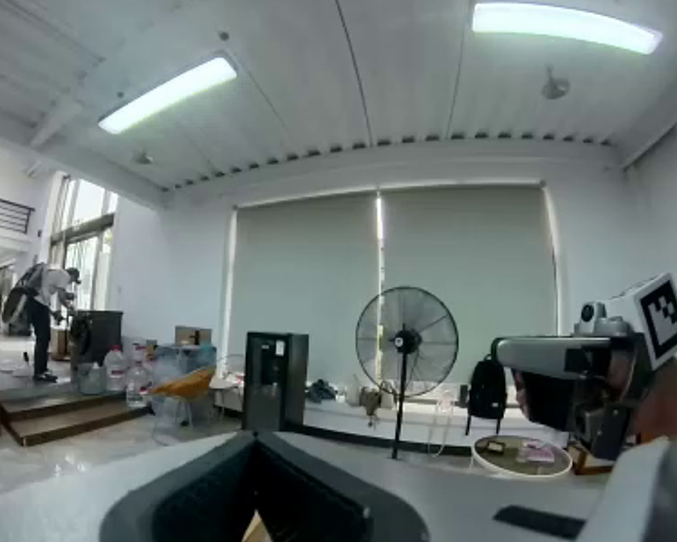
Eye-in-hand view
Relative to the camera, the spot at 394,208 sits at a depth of 300.4 cm.
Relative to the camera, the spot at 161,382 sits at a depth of 228.0 cm.
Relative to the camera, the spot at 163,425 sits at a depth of 205.6 cm.
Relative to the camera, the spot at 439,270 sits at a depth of 280.2 cm.
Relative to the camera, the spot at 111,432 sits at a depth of 160.2 cm.
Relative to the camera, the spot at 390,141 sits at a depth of 275.3 cm.
